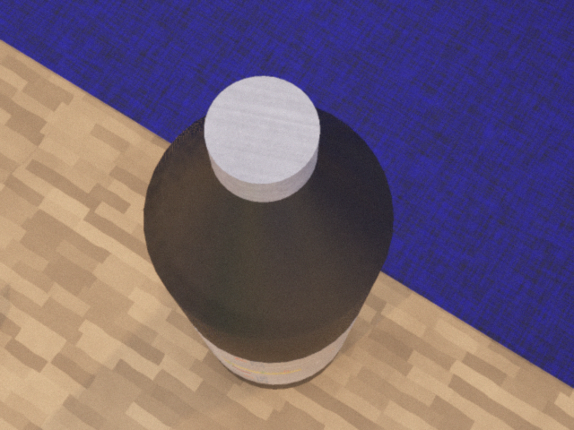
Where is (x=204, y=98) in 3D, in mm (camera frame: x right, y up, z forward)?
(-152, 215, 1508)

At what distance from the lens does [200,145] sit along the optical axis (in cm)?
25.2

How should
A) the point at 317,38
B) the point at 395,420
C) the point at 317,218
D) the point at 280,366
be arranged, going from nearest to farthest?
1. the point at 317,218
2. the point at 280,366
3. the point at 395,420
4. the point at 317,38

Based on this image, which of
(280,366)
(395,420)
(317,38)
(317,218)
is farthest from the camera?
(317,38)

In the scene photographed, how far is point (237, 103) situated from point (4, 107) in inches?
15.03

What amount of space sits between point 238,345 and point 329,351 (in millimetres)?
90

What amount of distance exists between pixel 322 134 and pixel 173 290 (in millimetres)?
75

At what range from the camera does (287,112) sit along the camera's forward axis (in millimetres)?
214

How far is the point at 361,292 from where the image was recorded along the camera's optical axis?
278 mm

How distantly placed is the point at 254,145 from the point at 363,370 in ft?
1.041

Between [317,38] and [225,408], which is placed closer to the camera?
[225,408]

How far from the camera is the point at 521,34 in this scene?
1.545m

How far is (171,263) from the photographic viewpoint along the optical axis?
0.891 ft

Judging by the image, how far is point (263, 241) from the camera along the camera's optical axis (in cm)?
24.1

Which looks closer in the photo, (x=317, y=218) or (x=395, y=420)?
(x=317, y=218)

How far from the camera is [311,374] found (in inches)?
17.81

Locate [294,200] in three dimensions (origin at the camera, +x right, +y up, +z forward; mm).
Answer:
(2, 4, 230)

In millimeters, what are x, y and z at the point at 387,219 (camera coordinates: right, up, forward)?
(34, -1, 282)

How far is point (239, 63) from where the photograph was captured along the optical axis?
5.013ft

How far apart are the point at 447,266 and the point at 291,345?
1.155 metres

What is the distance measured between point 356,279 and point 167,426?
0.263m

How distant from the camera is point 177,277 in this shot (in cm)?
27.2

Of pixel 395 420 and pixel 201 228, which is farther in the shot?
pixel 395 420
